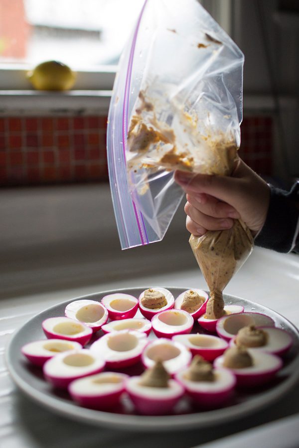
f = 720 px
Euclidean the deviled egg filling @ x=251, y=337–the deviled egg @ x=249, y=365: 1.8in
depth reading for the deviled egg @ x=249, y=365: 23.9in
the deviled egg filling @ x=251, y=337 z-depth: 25.6in
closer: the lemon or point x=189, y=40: point x=189, y=40
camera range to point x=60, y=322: 27.8in
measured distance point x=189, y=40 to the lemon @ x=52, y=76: 18.0in
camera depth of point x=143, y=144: 27.3in
